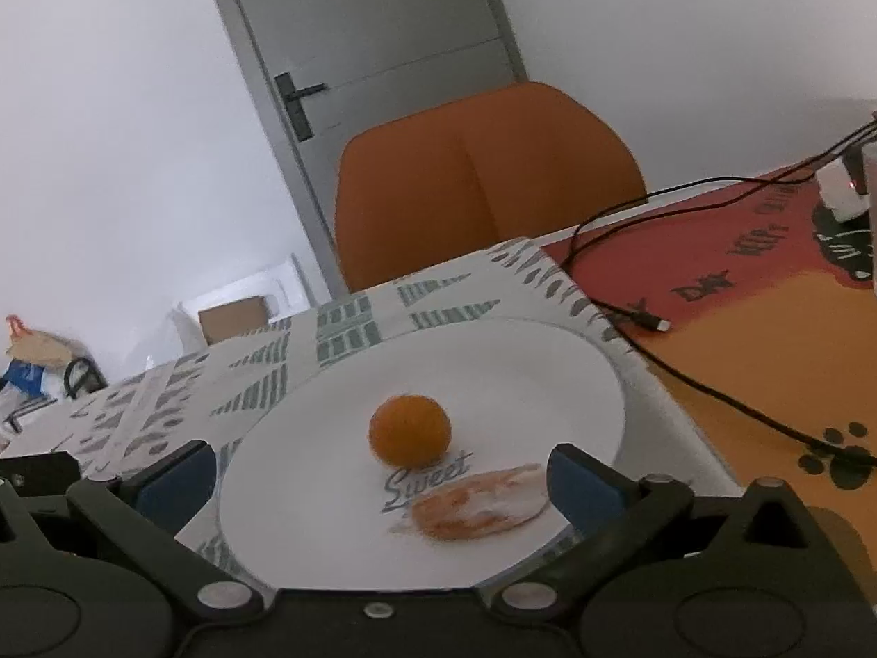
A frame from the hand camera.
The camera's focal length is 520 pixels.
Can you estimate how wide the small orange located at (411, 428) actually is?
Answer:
approx. 4.3cm
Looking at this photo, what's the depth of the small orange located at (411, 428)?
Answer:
approx. 26.1cm
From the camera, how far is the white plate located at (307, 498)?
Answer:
approx. 26.8cm
